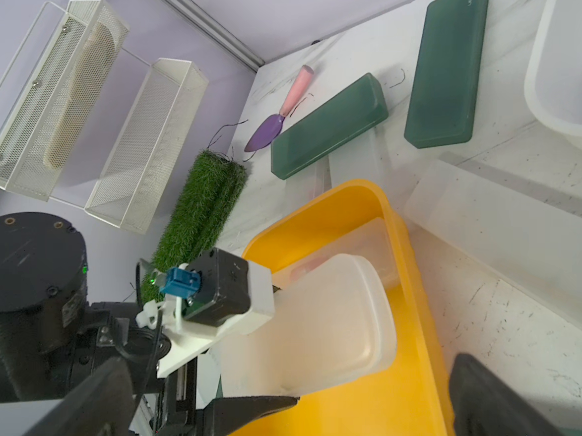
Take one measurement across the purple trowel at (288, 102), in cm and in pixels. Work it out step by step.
Physical span ≈ 19.7 cm
Endpoints: (253, 151), (312, 70)
Span in pixels = √((312 - 253)² + (151 - 70)²) = 100 px
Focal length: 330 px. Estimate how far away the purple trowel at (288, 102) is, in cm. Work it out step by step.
Depth = focal length × physical span / span in pixels = 330 × 19.7 / 100 = 65.0 cm
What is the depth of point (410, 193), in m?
0.396
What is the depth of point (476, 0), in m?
0.396
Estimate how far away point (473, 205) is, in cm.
31.0
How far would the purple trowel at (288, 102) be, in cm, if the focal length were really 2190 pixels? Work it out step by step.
Depth = focal length × physical span / span in pixels = 2190 × 19.7 / 100 = 431.4 cm
